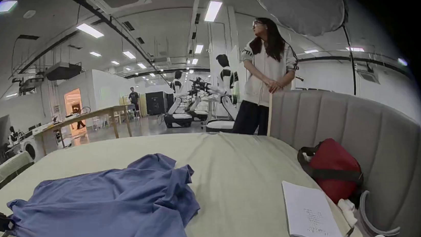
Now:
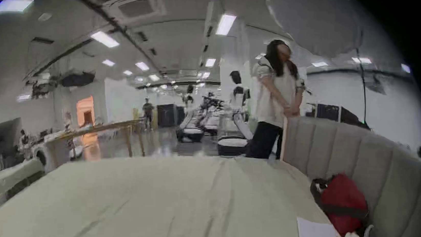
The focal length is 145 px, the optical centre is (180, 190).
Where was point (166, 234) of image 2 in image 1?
hidden
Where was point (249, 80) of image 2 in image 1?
[238, 64]
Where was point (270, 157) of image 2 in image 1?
[257, 132]
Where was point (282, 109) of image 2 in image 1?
[268, 87]
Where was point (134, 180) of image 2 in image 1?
[115, 156]
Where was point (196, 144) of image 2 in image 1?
[185, 129]
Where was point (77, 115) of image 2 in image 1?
[65, 107]
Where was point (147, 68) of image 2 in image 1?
[134, 57]
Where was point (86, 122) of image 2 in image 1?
[74, 113]
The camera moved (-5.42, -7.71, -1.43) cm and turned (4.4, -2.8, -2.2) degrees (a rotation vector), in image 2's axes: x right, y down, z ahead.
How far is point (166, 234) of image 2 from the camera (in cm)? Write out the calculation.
Match in image 1: hidden, so can't triangulate
Estimated depth ~ 37.6 cm
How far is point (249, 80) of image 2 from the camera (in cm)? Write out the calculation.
Match in image 1: (238, 64)
Lens distortion: too large to triangulate
Estimated depth ~ 310.9 cm
